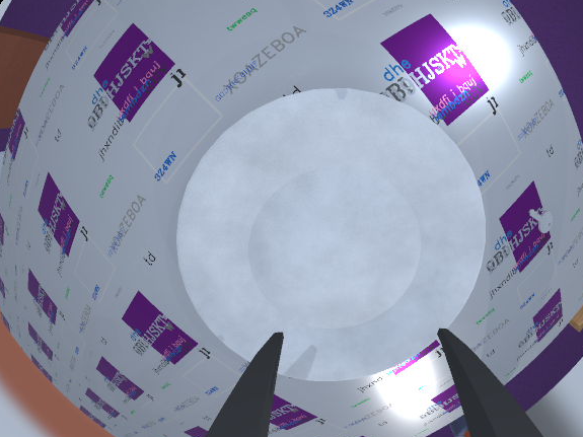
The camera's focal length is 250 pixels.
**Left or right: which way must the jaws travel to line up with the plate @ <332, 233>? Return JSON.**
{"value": "left"}

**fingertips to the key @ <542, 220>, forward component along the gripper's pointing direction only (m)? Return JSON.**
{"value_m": 0.097}

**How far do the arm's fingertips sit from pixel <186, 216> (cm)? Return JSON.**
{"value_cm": 13.7}

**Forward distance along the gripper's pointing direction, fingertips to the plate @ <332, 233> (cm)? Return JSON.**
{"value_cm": 7.8}

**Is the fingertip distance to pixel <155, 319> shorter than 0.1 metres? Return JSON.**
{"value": false}

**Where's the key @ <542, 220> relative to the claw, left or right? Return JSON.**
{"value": "right"}

